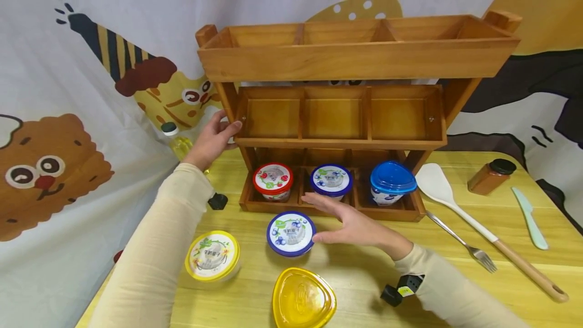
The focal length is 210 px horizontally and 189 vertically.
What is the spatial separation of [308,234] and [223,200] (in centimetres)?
17.7

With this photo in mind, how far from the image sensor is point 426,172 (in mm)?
562

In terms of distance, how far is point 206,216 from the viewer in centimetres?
54.8

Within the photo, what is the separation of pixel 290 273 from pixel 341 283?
0.144 metres

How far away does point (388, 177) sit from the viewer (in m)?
0.465

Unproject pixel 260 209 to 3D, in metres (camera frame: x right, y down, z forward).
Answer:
(-0.072, 0.123, 0.524)

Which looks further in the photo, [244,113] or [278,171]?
[278,171]

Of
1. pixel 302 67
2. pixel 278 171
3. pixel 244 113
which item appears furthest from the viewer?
pixel 278 171

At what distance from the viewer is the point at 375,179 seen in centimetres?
46.7

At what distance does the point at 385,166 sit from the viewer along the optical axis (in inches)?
18.83

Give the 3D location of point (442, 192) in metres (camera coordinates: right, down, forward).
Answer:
(0.387, 0.079, 0.540)

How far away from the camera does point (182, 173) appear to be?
0.339m

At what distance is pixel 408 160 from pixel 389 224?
182mm

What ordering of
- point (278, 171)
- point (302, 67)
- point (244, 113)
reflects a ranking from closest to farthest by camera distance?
point (302, 67) → point (244, 113) → point (278, 171)

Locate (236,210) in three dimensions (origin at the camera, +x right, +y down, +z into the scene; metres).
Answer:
(-0.138, 0.133, 0.553)

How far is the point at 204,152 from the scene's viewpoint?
37.5 centimetres

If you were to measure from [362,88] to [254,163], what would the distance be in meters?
0.332

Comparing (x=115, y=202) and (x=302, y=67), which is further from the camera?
(x=115, y=202)

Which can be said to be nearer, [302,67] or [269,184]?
[302,67]

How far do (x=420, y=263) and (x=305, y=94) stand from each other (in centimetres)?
37.8

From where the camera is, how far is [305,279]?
0.328 m

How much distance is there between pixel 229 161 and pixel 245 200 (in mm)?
225

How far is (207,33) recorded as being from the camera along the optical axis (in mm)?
311
